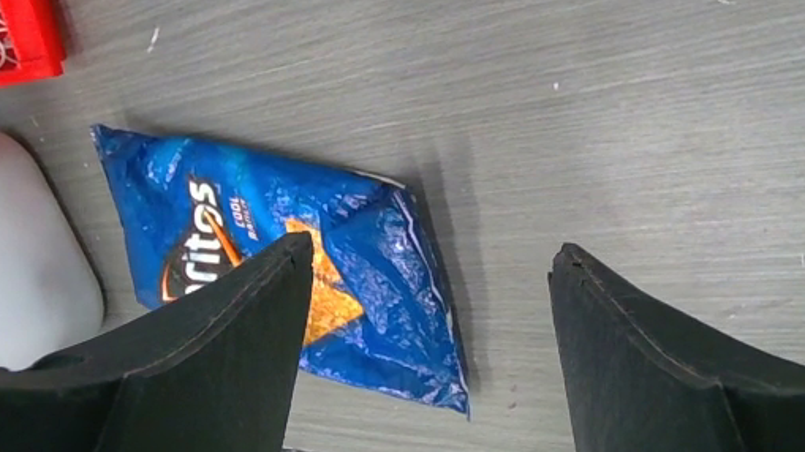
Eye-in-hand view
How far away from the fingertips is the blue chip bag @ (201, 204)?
36.4 centimeters
